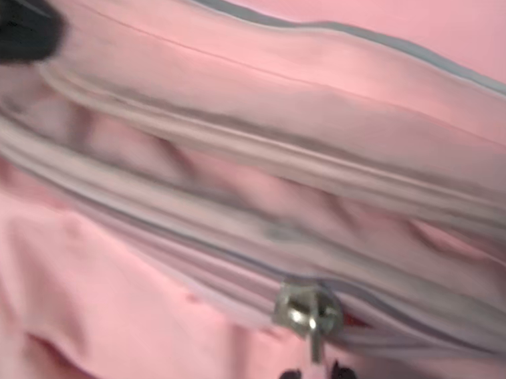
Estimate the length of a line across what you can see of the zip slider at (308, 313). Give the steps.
Physical size ≈ 1.5 cm
Edges: (282, 286), (328, 335)
Size in pixels = √((328 - 282)² + (335 - 286)²) = 67 px
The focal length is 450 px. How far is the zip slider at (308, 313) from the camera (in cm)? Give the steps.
Distance = focal length · physical size / size in pixels = 450 · 1.5 / 67 = 10.1 cm
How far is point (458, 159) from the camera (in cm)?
13.7
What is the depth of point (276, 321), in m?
0.10
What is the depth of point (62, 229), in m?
0.12
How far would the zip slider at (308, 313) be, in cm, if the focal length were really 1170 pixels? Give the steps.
Distance = focal length · physical size / size in pixels = 1170 · 1.5 / 67 = 26.2 cm
